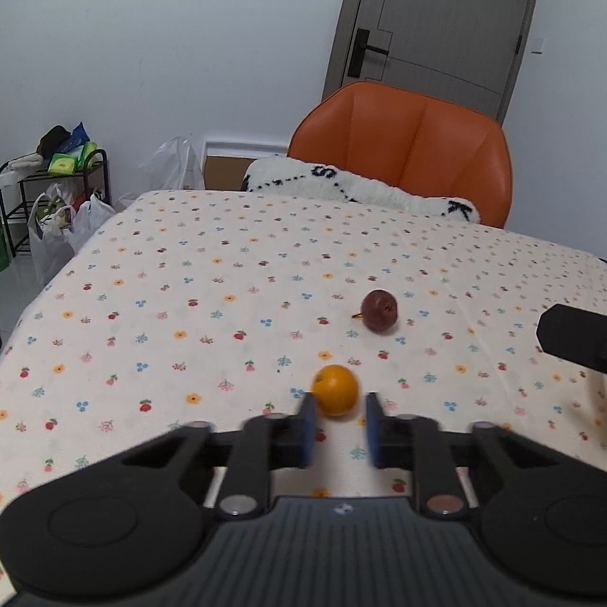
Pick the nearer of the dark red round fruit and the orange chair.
the dark red round fruit

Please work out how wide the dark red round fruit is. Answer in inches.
about 1.0 inches

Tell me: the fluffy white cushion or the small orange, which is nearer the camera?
the small orange

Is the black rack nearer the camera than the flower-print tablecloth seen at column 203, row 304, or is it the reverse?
the flower-print tablecloth

